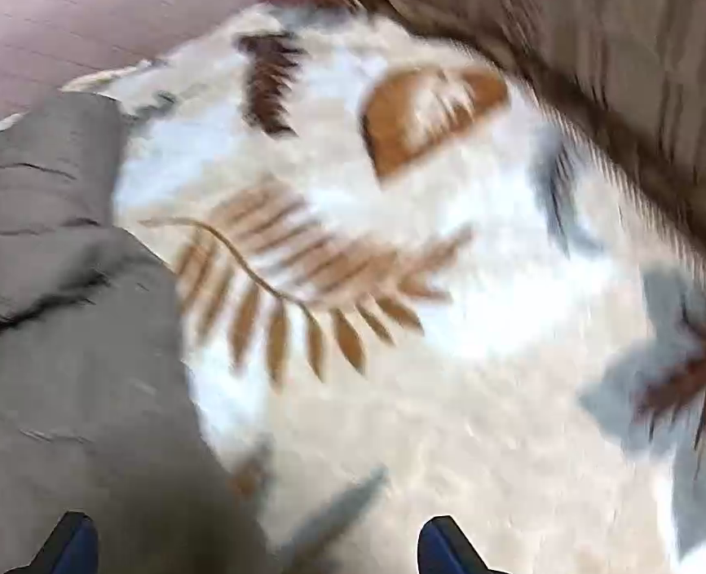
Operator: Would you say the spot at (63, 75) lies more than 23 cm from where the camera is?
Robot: Yes
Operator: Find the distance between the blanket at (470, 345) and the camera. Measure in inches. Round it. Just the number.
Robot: 9
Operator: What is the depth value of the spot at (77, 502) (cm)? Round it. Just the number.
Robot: 14
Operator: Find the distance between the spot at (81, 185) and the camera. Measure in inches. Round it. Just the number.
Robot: 10
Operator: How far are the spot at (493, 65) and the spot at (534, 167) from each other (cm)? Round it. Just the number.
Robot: 15
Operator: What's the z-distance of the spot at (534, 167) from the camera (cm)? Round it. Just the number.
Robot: 31
